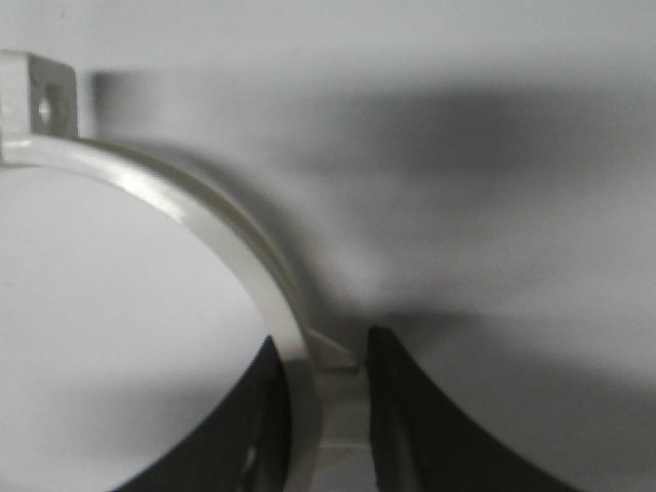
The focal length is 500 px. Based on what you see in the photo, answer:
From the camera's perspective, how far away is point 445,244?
0.124 meters

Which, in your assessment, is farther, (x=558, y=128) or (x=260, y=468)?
(x=558, y=128)

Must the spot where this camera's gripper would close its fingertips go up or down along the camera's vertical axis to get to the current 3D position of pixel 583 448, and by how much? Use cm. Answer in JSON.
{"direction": "down", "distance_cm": 2.2}

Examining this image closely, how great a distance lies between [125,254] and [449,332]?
0.084 m

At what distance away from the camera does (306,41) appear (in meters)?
0.120

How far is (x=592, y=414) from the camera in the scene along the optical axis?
0.418 feet

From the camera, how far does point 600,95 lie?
11.8 centimetres

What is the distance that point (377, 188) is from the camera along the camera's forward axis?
0.123m

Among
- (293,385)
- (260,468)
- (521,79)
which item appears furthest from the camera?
(521,79)

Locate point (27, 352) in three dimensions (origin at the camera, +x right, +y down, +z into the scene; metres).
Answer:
(-0.078, 0.031, 0.134)

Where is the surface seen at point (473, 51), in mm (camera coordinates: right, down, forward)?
(34, -42, 118)

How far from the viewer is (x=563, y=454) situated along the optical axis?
0.424ft

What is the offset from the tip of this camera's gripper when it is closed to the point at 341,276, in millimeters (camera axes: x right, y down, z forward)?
(1, -21, 10)

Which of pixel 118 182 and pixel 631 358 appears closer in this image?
pixel 118 182

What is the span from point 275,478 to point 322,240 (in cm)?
6.9

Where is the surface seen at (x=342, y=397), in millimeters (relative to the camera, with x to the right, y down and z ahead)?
(4, 34, 107)

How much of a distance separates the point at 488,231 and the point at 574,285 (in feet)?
0.081

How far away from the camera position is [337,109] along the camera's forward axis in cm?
12.1

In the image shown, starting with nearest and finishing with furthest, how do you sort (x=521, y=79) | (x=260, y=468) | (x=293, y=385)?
(x=260, y=468), (x=293, y=385), (x=521, y=79)

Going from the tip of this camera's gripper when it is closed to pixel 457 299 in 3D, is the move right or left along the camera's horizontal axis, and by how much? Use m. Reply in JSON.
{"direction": "right", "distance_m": 0.030}

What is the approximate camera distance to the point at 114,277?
130 millimetres

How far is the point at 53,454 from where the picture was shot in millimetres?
137

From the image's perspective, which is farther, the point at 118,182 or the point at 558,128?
the point at 558,128

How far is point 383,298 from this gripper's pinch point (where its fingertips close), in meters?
0.022

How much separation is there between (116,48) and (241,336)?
0.251 feet

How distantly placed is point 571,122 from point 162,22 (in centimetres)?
9.9

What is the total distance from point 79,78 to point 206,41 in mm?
32
